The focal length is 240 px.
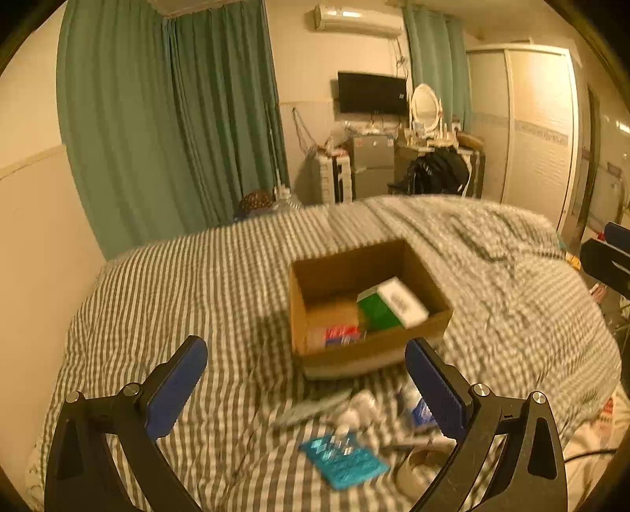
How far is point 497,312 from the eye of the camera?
0.371m

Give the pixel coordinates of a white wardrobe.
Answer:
(540, 130)

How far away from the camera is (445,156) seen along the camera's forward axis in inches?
48.23

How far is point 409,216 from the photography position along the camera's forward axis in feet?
2.129

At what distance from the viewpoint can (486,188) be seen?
2.096m

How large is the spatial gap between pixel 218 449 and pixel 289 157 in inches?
91.35

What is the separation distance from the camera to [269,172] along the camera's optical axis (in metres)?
2.250

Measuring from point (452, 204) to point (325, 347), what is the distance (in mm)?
679

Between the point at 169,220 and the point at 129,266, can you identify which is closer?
the point at 129,266

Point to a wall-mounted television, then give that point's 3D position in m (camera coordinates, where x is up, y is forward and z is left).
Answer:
(372, 92), at (1.701, 1.803, -0.652)

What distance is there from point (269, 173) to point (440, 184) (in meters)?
1.602

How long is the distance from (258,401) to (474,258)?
0.576 meters

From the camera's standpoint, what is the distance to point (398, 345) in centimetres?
29.6

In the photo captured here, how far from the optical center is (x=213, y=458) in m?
0.260

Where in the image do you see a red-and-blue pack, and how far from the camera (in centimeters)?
(341, 335), 34.4 centimeters

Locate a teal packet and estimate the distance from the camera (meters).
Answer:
(342, 461), 0.205 meters

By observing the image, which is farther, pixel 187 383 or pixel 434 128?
pixel 434 128

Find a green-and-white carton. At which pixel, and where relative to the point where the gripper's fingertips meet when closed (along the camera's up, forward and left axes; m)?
(389,303), offset (-0.016, 0.215, -0.127)

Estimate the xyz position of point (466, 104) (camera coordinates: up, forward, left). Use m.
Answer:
(1.955, 1.869, -1.914)

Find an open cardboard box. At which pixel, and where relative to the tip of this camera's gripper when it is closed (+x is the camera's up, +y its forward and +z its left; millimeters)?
(365, 347), offset (-62, 156, -77)

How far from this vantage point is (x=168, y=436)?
26.8 cm

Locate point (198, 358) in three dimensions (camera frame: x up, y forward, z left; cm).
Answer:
(-3.9, 9.5, 4.7)

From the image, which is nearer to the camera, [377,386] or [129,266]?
[377,386]
